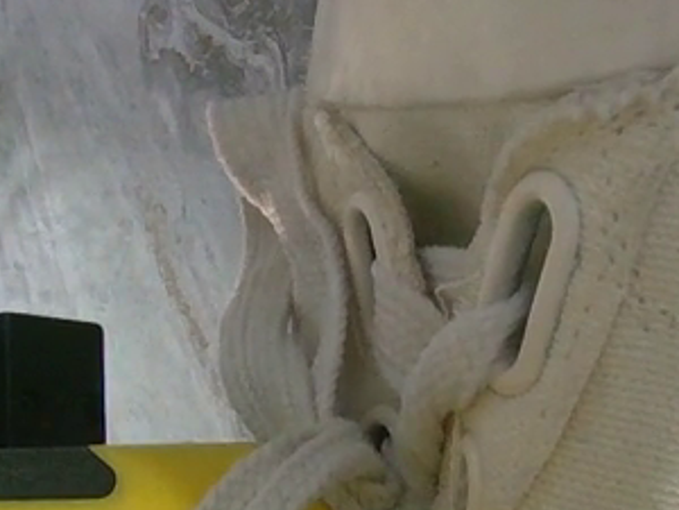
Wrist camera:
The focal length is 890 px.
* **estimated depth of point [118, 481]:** 10 cm.
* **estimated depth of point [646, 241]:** 8 cm.
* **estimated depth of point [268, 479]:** 10 cm.
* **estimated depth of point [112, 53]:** 33 cm.
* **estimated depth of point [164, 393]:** 31 cm.
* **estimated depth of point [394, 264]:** 11 cm.
